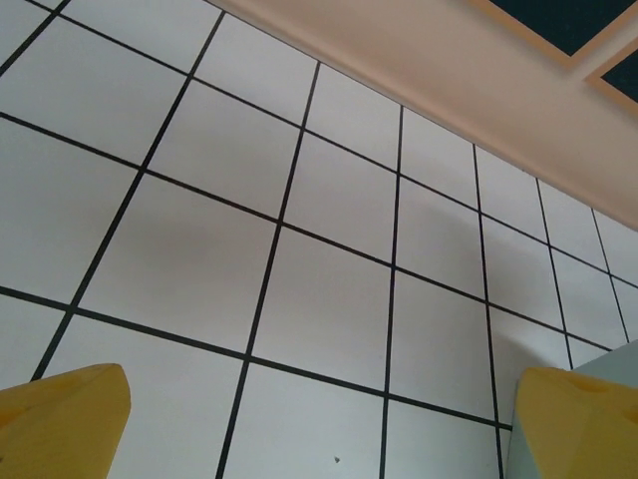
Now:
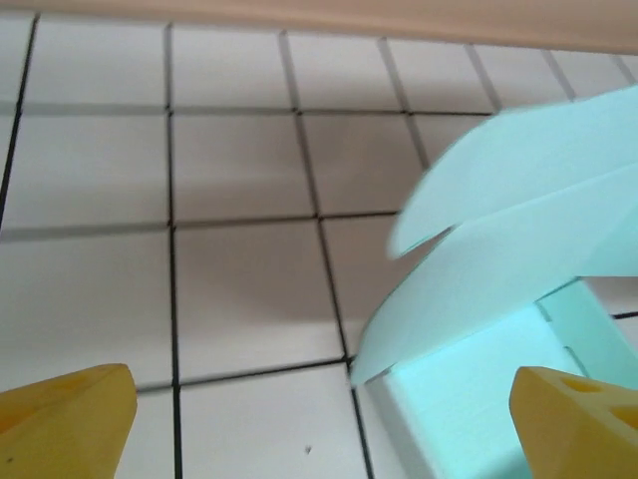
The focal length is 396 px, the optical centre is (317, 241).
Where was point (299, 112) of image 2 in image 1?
[399, 174]
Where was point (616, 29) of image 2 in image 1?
out of view
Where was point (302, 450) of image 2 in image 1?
[332, 459]
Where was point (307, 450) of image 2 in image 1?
[336, 460]
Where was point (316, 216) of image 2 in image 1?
[391, 265]
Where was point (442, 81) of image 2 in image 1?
[510, 198]
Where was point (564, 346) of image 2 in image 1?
hidden
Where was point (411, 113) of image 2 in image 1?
[481, 214]
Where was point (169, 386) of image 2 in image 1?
[241, 357]
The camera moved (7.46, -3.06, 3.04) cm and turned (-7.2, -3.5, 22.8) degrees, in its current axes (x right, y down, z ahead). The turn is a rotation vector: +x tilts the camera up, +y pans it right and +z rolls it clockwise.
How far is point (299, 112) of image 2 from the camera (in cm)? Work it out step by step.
Match in image 1: (399, 174)
Lens distortion: small
Without the rotation = (399, 174) rotated by (7.2, 3.5, -22.8) degrees = (383, 88)
Shift in x = 383 - 299 = 84 px
Pixels from centre = 383 - 317 = 66 px
Depth = (focal length * move right - pixels from centre * move ahead) / shift = (396 * 7.46 - 66 * 3.04) / 84 = (2954.16 - 200.64) / 84 = 2753.52 / 84 = 32.8 cm
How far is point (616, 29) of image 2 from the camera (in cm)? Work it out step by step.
Match in image 1: out of view, so can't triangulate
Depth by eye: about 46.5 cm
